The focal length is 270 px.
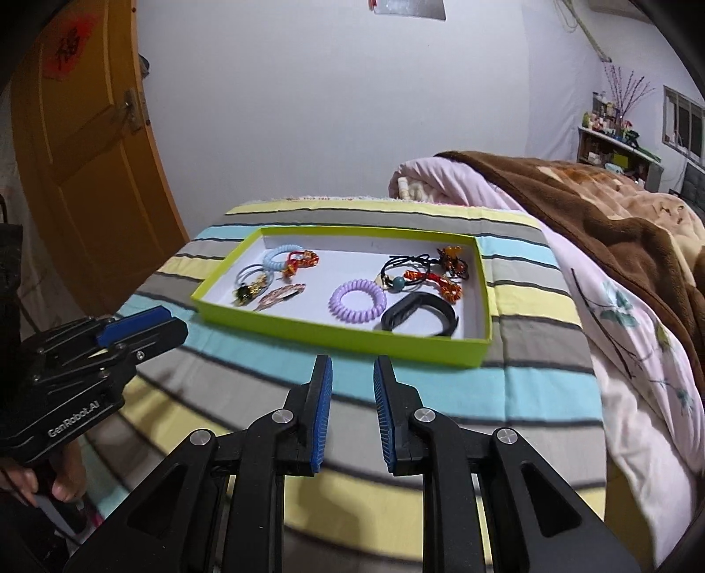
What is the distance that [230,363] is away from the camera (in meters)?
0.22

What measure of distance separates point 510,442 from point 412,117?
146.9cm

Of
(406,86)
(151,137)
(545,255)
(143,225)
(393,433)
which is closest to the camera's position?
(393,433)

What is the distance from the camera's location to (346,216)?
415 mm

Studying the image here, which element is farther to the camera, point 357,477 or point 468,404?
point 468,404

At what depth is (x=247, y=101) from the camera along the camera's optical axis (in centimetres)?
94.3

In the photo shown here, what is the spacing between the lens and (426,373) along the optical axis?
0.650ft

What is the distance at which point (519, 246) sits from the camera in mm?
305

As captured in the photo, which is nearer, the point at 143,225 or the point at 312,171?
the point at 143,225

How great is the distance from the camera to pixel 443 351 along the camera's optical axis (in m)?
0.19

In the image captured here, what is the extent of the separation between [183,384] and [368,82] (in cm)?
137.0

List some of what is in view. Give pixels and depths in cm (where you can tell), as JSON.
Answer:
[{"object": "blue coil tie", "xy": [278, 258]}, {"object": "green tray", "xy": [343, 333], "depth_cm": 20.3}, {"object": "pink clip", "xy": [282, 294], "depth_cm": 28.4}, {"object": "purple coil tie", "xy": [358, 301]}, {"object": "black bracelet", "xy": [417, 315]}, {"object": "brown blanket", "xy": [617, 225]}]

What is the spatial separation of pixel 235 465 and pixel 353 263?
0.880 feet

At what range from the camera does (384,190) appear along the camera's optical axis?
138.9 cm

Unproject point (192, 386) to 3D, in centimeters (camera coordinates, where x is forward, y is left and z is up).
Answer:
(20.6, 14.3, -8.2)

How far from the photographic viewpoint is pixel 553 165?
24.66 inches

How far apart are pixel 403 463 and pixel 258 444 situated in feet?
0.14

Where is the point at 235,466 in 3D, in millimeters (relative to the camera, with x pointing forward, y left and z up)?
(64, 34, -50)
